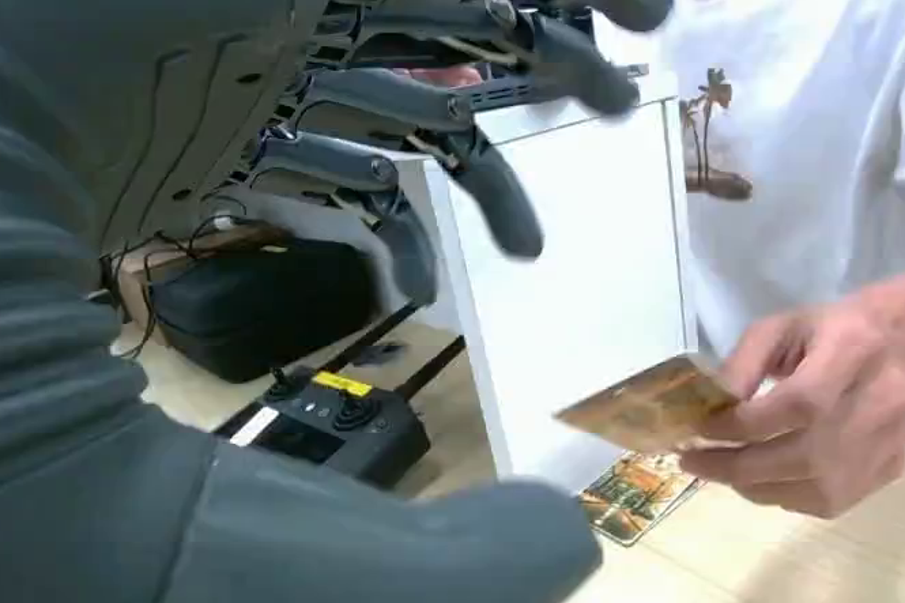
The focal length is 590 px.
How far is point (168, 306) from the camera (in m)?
0.678
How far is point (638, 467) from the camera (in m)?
0.395
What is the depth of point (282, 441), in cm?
41.8
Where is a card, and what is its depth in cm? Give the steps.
Position in the image: (641, 489)
Edges: (613, 465), (659, 519)
Size in the image = √((659 − 613)² + (519 − 465)²) = 71 px
True size ≈ 4.6 cm
Distance = focal length × true size / size in the image = 590 × 4.6 / 71 = 38.2 cm
